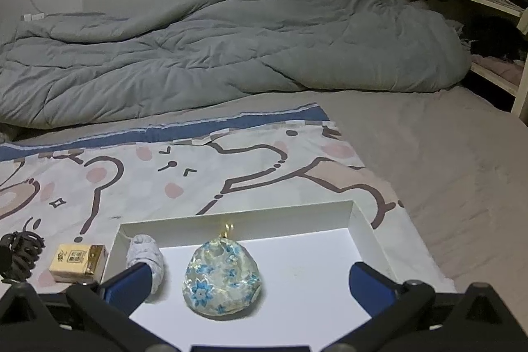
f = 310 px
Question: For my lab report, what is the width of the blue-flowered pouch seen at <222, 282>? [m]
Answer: My estimate is 0.091 metres.

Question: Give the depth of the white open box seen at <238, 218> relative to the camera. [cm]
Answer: The camera is 38.8 centimetres from the white open box seen at <238, 218>.

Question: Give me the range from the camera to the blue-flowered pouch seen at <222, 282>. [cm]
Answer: 32.1 centimetres from the camera.

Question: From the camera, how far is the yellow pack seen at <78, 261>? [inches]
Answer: 13.6 inches or so.

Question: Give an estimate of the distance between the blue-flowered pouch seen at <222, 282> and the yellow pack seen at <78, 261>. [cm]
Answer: It comes to 19.7 centimetres.

